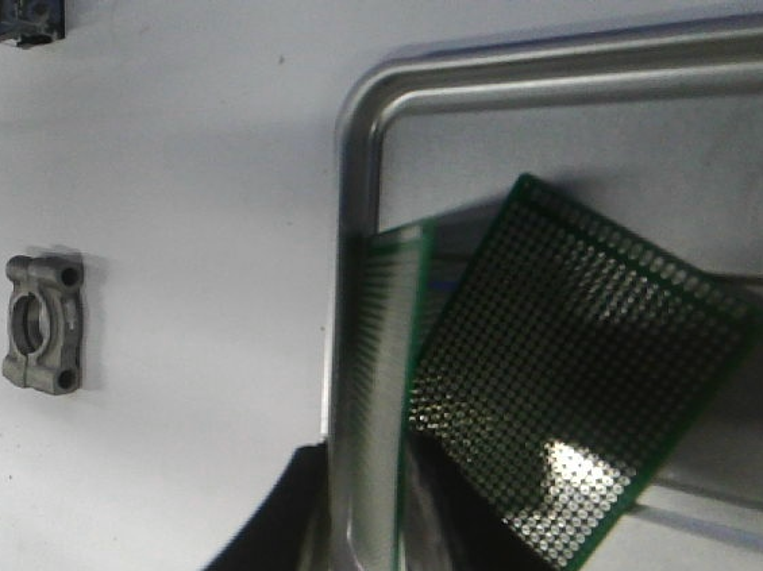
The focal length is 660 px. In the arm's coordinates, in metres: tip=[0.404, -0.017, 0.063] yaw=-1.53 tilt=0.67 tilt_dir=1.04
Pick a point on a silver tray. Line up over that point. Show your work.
Silver tray: at (662, 127)
Going straight down, the gripper lands at: (492, 434)
Gap right in the image ≈ 0.039 m
Gap up in the image ≈ 0.067 m
Image right, in the arm's axes = (cos(yaw), sin(yaw)) = (cos(-1.53), sin(-1.53)) = (0.041, -0.999)
Image up, in the arm's axes = (-sin(yaw), cos(yaw)) = (0.999, 0.041)
Move = gap right * image right + gap up * image up = 0.039 * (0.041, -0.999) + 0.067 * (0.999, 0.041) = (0.069, -0.036) m
Target = tip + move = (0.404, -0.017) + (0.069, -0.036) = (0.473, -0.053) m
Length of the move = sqrt(0.069^2 + (-0.036)^2) = 0.078 m
Already lined up (within 0.02 m)? 0.078 >= 0.02, so no
